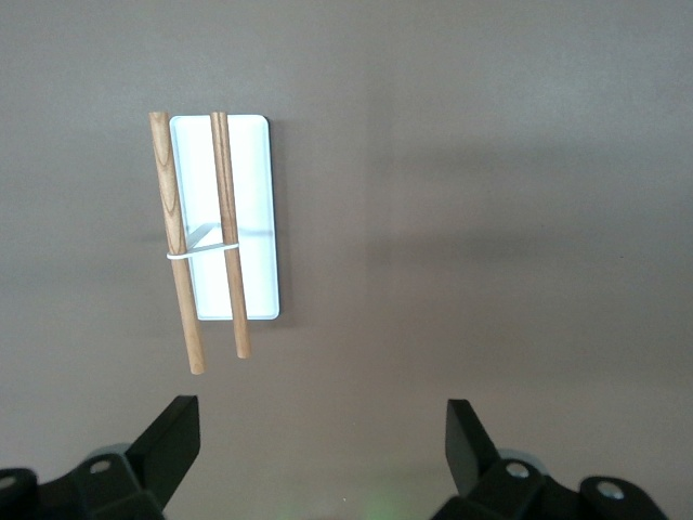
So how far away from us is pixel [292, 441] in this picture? 58.5 centimeters
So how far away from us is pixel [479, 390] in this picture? 56.6 centimeters
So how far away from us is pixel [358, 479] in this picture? 60.9 centimeters
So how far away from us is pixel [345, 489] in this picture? 61.4 centimeters
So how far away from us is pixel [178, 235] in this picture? 35.9 centimeters
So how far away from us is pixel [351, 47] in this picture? 43.5 centimeters
